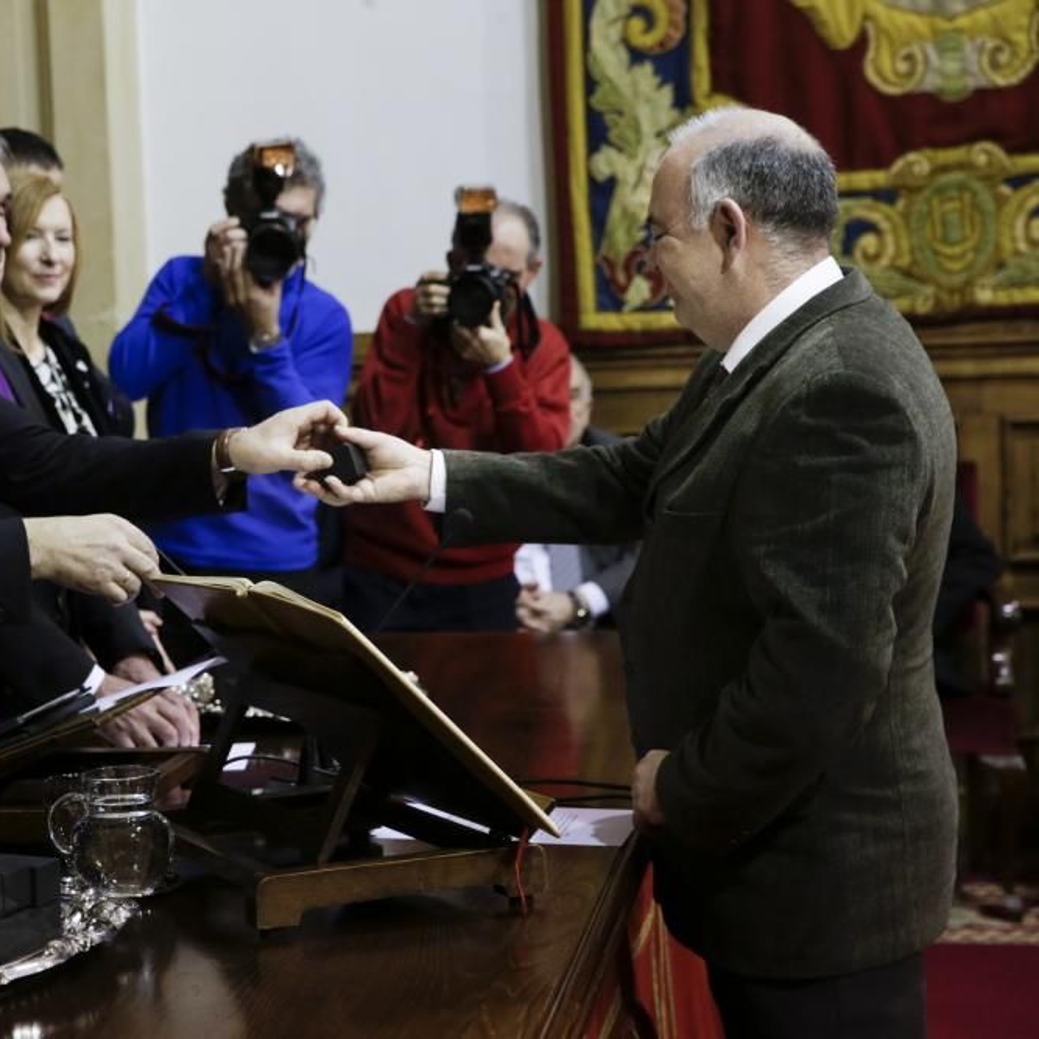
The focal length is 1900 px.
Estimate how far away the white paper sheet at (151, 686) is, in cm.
210.0
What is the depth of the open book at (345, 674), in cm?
180.6
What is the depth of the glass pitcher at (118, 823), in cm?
179.7
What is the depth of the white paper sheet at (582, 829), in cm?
210.4
